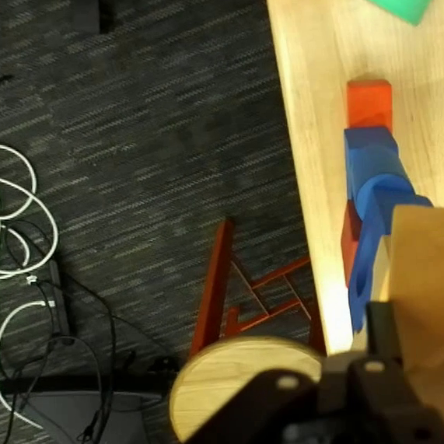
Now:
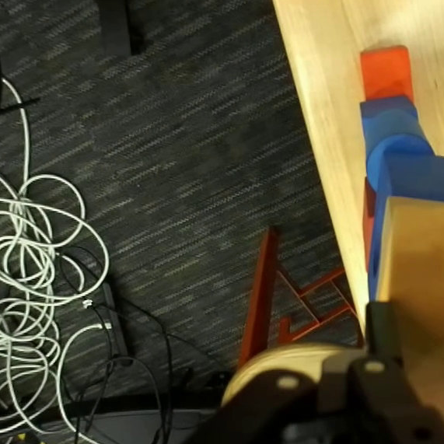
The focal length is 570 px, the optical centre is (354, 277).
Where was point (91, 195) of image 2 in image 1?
[44, 170]
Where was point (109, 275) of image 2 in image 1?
[56, 252]
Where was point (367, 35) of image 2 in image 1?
[355, 67]
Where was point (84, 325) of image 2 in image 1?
[25, 301]
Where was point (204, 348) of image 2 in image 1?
[149, 332]
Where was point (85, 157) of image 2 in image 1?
[41, 130]
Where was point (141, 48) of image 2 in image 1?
[110, 27]
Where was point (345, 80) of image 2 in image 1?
[331, 104]
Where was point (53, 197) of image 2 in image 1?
[3, 169]
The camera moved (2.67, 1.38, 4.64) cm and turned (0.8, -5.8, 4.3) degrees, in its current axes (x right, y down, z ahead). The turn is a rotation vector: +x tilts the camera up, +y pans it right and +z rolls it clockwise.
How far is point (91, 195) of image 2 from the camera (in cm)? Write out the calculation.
Same point in image 1: (44, 170)
Lens distortion: small
Without the rotation = (44, 170) rotated by (-0.8, 5.8, -4.3) degrees = (109, 203)
Parallax in x = 109 - 91 = 18 px
Pixels from centre = 109 - 354 = -245 px
Depth = (focal length * move right - pixels from centre * move ahead) / parallax = (570 * 2.67 - (-245) * 4.64) / 18 = (1521.9 - (-1136.8)) / 18 = 2658.7 / 18 = 147.7 cm
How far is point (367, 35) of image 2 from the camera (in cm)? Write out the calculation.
Same point in image 1: (355, 67)
Lens distortion: small
Without the rotation = (355, 67) rotated by (-0.8, 5.8, -4.3) degrees = (397, 74)
Parallax in y = 74 - 35 = 39 px
Pixels from centre = 74 - 277 = -203 px
Depth = (focal length * move down - pixels from centre * move ahead) / parallax = (570 * 1.38 - (-203) * 4.64) / 39 = (786.6 - (-941.92)) / 39 = 1728.52 / 39 = 44.3 cm
